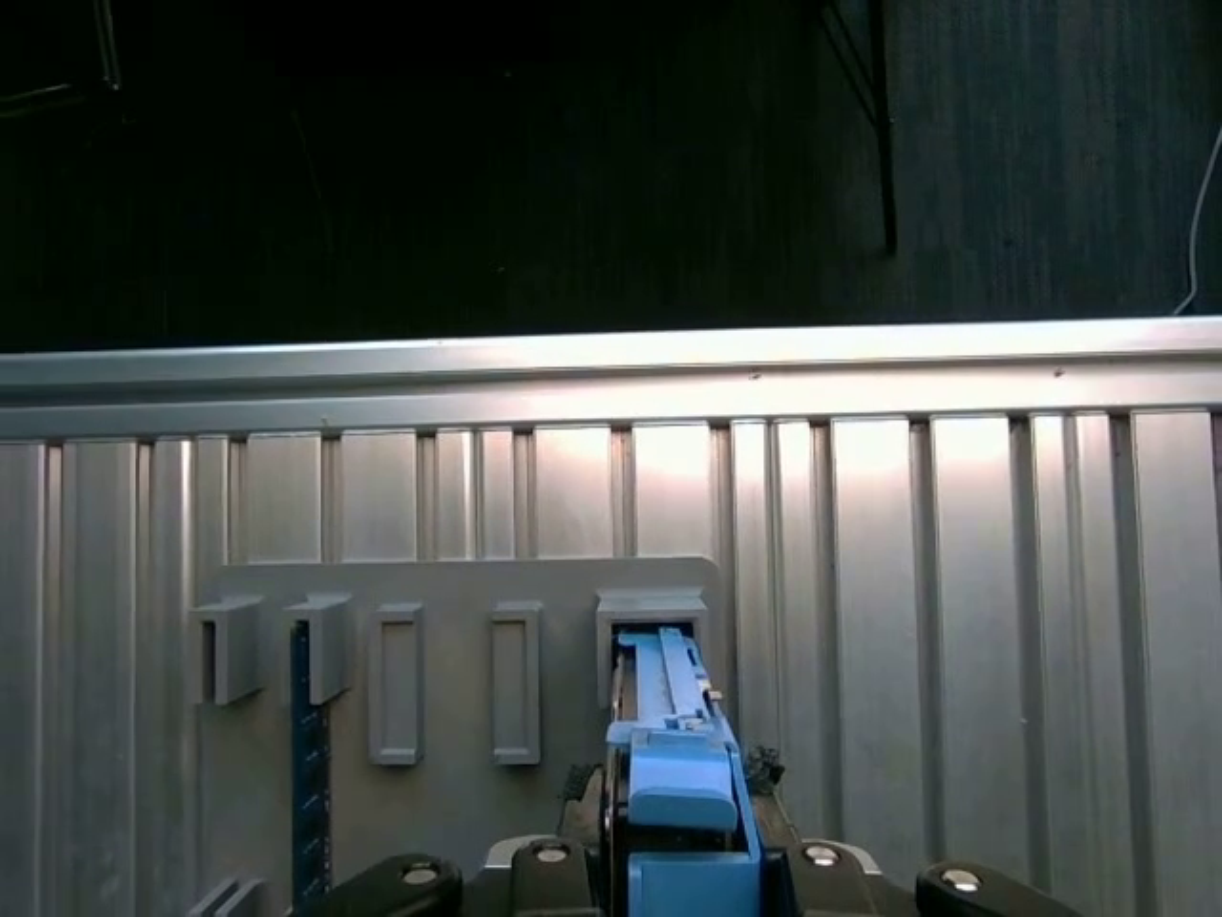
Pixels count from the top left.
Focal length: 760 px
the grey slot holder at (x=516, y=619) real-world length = 6.0 centimeters
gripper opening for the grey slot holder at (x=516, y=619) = 1.8 centimeters
